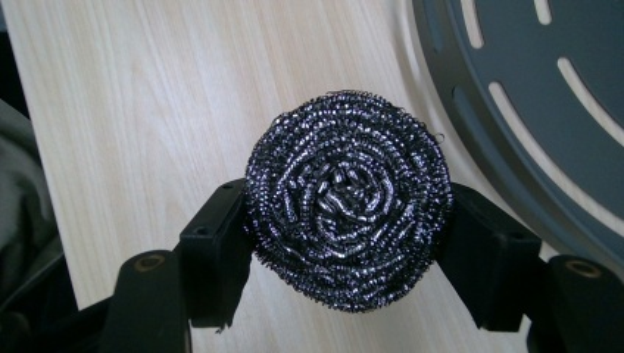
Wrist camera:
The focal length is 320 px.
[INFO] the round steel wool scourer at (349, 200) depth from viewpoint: 69 millimetres
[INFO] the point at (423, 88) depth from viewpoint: 180 millimetres
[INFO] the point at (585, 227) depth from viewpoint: 170 millimetres
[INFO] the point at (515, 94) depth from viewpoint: 175 millimetres
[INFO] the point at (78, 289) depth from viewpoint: 185 millimetres
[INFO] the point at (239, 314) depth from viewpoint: 180 millimetres
